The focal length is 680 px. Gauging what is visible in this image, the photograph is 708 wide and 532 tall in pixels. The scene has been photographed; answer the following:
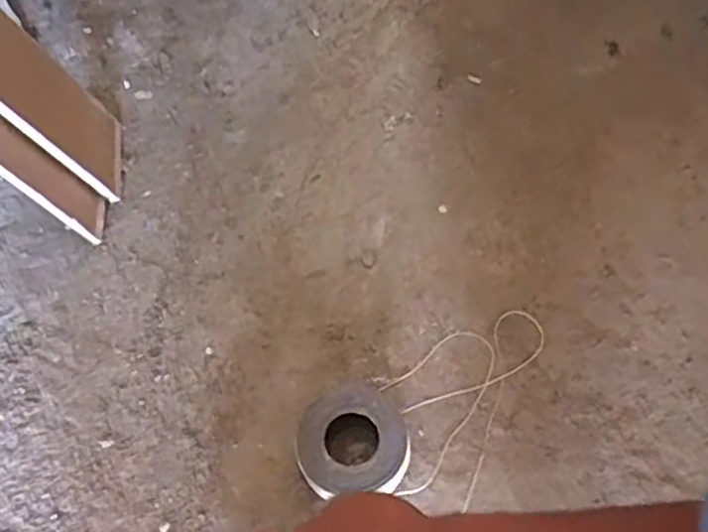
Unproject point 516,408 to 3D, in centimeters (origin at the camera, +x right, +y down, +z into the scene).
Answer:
(13.2, 11.6, 55.9)

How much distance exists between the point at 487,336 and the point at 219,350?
0.766 feet

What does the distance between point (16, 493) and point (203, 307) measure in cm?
20.9

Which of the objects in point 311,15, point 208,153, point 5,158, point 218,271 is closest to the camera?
point 5,158

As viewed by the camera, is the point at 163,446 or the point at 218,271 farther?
the point at 218,271

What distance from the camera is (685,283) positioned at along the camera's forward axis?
60.3 cm

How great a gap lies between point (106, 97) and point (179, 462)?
1.330 ft

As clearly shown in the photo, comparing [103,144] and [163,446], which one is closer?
[163,446]

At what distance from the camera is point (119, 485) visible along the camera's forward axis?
542mm

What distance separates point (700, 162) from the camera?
0.667 meters

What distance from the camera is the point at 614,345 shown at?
579 millimetres

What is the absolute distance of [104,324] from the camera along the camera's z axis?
0.614m

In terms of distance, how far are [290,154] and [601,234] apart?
0.314 m

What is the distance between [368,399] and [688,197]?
0.371m

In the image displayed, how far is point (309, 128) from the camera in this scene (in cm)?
71.3

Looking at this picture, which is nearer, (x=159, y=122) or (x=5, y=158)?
(x=5, y=158)

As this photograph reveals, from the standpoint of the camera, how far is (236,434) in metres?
0.563

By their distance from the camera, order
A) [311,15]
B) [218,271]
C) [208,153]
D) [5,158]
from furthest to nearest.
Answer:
[311,15], [208,153], [218,271], [5,158]

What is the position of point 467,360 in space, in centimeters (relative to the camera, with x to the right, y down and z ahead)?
(9.7, 8.0, 58.2)

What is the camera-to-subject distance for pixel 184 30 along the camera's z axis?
30.75 inches

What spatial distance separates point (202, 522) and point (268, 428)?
87 millimetres

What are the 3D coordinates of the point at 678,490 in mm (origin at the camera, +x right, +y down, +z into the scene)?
(248, 171, 523)

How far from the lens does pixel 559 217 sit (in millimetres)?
649
